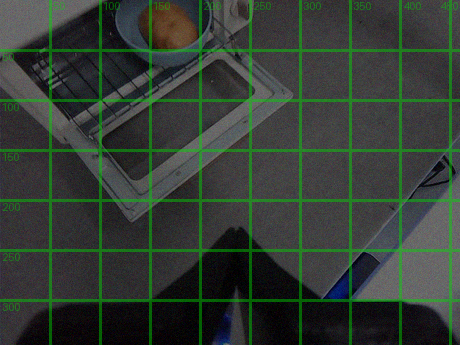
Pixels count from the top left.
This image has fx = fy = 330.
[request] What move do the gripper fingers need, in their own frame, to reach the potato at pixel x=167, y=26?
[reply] left: 8.8 centimetres, up: 10.0 centimetres, forward: 35.4 centimetres
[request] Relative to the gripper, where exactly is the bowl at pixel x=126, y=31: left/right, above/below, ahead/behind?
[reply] left: 14.9 centimetres, up: 9.5 centimetres, forward: 37.9 centimetres
